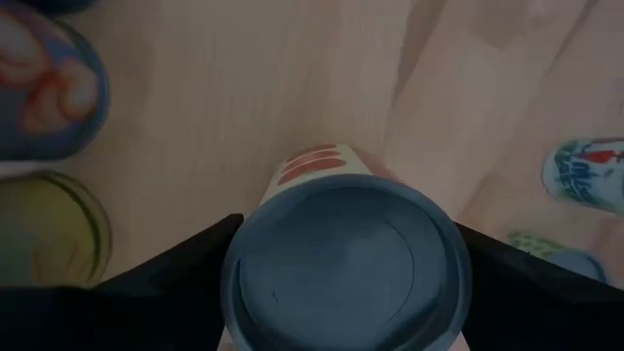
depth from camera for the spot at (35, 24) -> 11.2 cm
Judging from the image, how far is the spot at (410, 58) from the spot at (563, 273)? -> 26.6 cm
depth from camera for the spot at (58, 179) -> 14.1 cm
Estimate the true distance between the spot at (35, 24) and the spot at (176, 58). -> 4.9 cm
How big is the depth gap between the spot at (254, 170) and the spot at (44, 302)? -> 11.7 cm
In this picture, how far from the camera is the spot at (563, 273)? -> 6.7 cm
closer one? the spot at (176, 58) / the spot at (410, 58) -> The spot at (176, 58)
